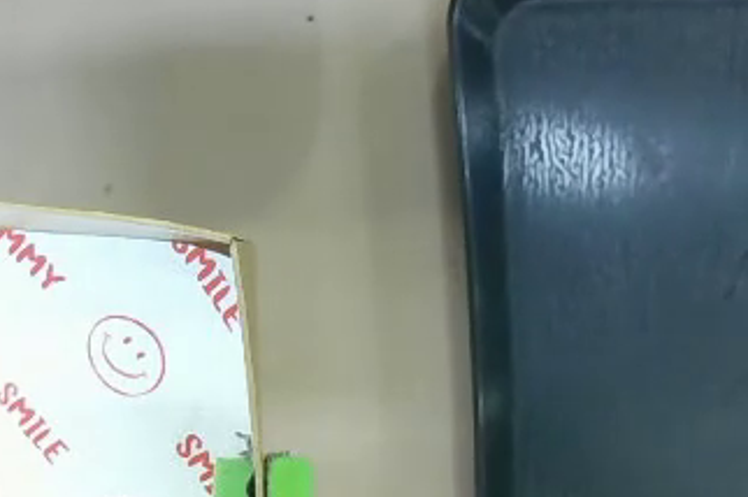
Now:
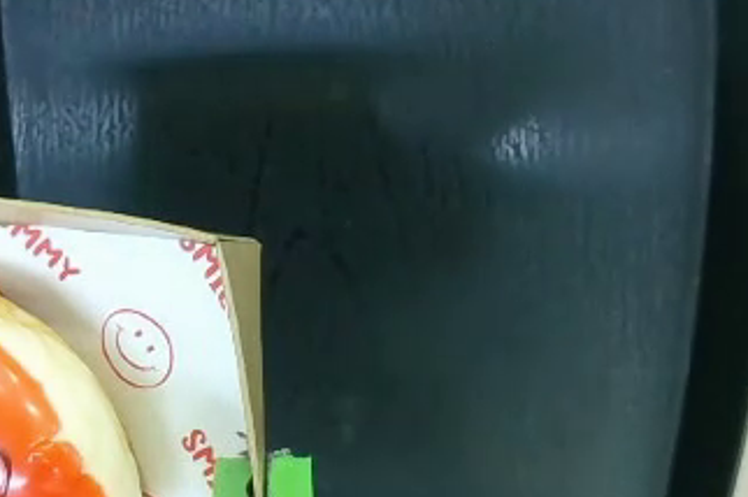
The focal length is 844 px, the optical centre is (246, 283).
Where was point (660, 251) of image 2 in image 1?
out of view
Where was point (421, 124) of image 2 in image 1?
out of view
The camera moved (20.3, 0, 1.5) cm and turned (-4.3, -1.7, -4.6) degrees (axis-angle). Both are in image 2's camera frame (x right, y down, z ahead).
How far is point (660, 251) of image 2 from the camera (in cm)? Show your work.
Same point in image 1: out of view, so can't triangulate
Depth by eye ≈ 26.8 cm
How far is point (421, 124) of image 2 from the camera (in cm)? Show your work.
Same point in image 1: out of view, so can't triangulate
Depth by eye ≈ 27.2 cm
